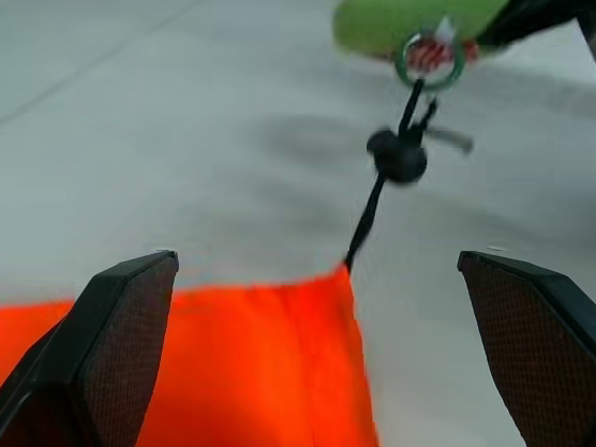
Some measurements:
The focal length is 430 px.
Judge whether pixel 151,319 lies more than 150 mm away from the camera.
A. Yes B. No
B

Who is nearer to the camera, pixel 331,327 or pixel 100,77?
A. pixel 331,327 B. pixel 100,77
A

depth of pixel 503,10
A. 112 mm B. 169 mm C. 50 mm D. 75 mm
B

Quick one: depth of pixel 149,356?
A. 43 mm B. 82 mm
B

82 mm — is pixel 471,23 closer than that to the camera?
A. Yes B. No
B

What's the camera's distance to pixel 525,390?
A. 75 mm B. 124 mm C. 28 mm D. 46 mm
A

